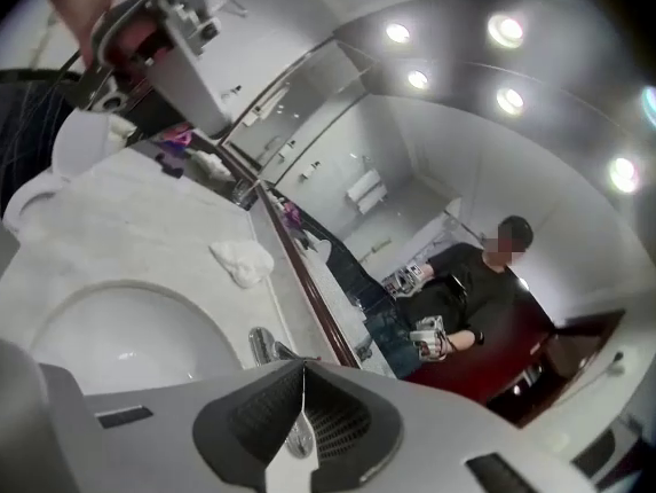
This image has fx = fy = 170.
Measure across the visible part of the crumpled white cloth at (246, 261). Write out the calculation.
Physical span: about 14.8 cm
Opposite edges: (229, 241), (262, 280)
Span in pixels = sqrt((262 - 229)^2 + (280 - 241)^2) = 51 px
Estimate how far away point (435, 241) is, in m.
1.787
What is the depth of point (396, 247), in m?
1.638
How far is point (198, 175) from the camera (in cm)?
66.2
